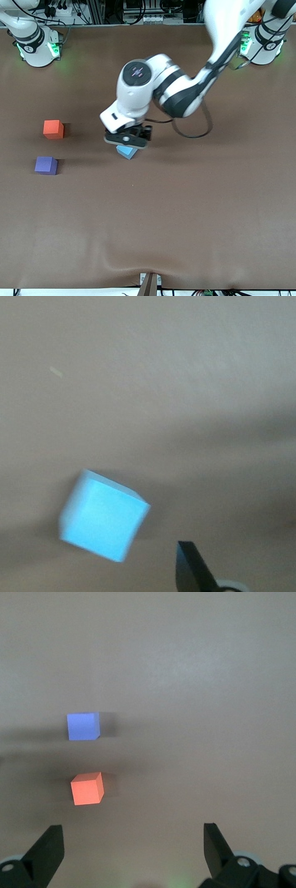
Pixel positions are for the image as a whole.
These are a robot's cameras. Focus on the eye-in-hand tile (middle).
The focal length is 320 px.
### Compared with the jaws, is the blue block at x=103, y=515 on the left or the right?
Right.

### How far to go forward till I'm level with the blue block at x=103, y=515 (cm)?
12.7 cm.

